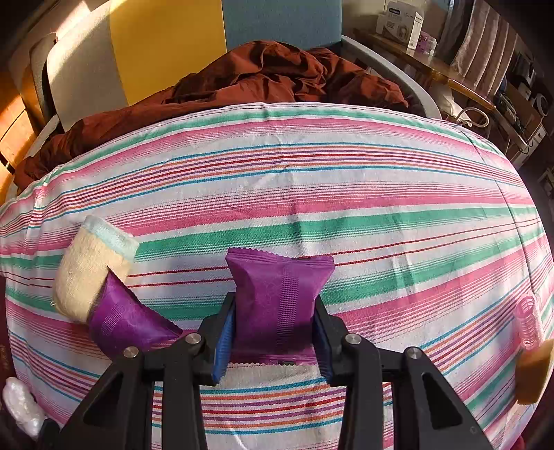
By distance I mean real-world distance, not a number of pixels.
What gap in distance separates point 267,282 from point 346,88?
1.326ft

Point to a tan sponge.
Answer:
[532, 370]

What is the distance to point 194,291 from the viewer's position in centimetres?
12.4

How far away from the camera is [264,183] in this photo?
0.155m

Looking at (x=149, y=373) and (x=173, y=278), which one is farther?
(x=173, y=278)

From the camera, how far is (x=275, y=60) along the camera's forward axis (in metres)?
0.273

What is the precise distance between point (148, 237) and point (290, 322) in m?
0.116

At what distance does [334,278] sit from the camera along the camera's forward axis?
127 mm

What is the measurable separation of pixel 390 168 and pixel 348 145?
4.4 centimetres

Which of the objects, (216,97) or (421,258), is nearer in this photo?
(421,258)

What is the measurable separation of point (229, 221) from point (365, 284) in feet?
0.328

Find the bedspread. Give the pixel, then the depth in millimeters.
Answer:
(312, 180), 157 millimeters

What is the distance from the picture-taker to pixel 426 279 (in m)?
0.125

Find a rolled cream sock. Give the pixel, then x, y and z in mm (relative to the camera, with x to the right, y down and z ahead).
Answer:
[90, 267], at (-106, 15, 90)

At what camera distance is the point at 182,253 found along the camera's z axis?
0.134m

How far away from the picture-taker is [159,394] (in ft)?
0.310

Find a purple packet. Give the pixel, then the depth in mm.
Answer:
(277, 298), 98 mm

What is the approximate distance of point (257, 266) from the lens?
103 millimetres

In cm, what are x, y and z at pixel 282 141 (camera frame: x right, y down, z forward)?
(0.9, -8.8, 17.3)

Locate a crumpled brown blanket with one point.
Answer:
[242,87]

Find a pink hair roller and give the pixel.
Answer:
(526, 322)

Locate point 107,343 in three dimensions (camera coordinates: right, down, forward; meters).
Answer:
(-0.092, 0.057, 0.081)

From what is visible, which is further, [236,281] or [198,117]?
[198,117]
